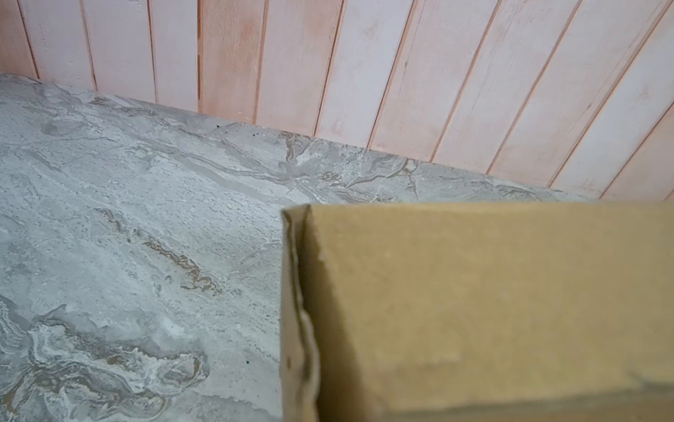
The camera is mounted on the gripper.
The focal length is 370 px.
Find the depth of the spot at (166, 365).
0.195 metres.
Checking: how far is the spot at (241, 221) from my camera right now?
0.301 metres.
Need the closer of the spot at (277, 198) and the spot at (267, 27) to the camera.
The spot at (277, 198).
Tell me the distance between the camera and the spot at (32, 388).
0.167 metres.
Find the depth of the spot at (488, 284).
0.066 metres.
